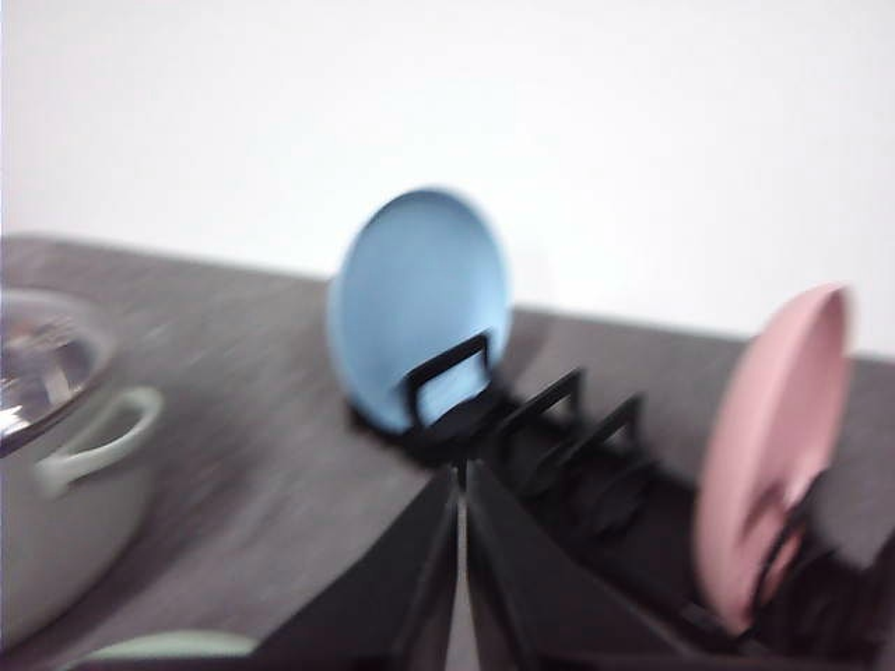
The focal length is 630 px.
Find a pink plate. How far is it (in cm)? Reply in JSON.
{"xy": [790, 450], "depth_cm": 43.1}
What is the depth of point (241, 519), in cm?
46.1
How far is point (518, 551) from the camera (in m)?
0.089
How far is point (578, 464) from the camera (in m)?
0.424
